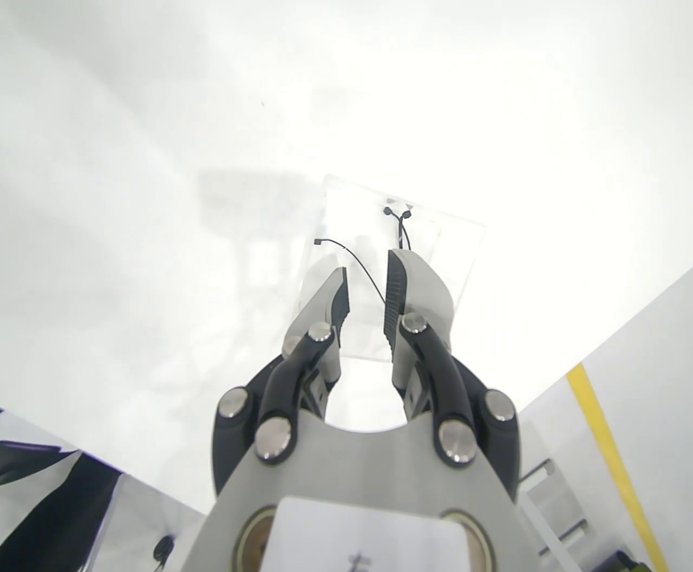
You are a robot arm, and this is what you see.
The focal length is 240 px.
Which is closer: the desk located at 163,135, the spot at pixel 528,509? The desk located at 163,135 and the spot at pixel 528,509 differ in depth, and the closer of them is the desk located at 163,135.
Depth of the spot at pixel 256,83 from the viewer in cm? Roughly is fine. The z-distance from the camera to the spot at pixel 256,83 is 13 centimeters.
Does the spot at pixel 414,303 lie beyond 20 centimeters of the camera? No
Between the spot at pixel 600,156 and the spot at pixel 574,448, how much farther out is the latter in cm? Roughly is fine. The distance from the camera to the spot at pixel 574,448 exceeds that to the spot at pixel 600,156 by 119 centimeters.
